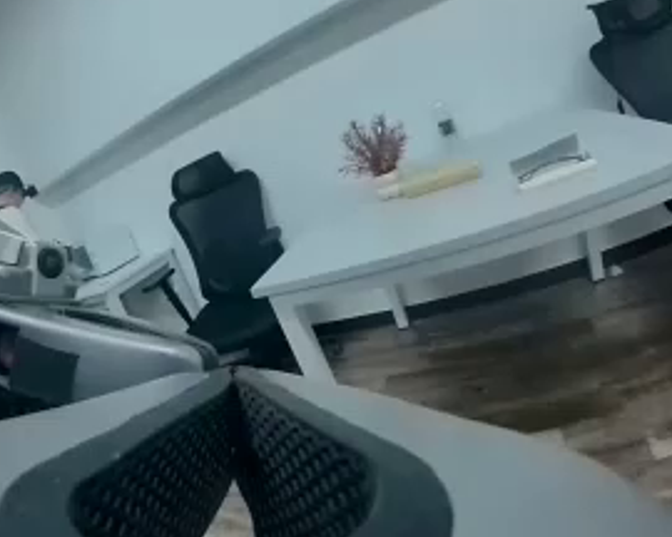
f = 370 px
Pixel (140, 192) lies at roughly 2.02 metres from the camera.
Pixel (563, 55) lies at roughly 1.31 metres from the camera.
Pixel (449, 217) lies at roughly 0.82 metres from the camera.
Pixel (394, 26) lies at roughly 1.38 metres from the camera.
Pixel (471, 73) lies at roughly 1.41 metres from the camera.
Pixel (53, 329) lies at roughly 0.12 metres from the camera.
